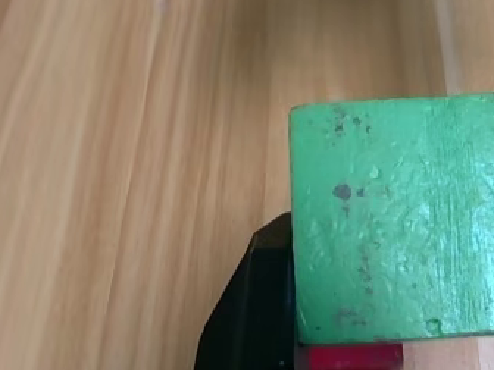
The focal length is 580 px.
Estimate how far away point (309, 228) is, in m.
0.10
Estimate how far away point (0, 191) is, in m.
0.24
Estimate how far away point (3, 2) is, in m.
0.29
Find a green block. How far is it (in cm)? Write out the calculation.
Pixel: (422, 240)
Opposite edges: (411, 98), (426, 337)
Span in the image = sqrt((426 - 411)^2 + (337 - 98)^2) = 239 px
Physical span ≈ 4.1 cm
Depth = focal length * physical span / span in the image = 580 * 4.1 / 239 = 9.9 cm
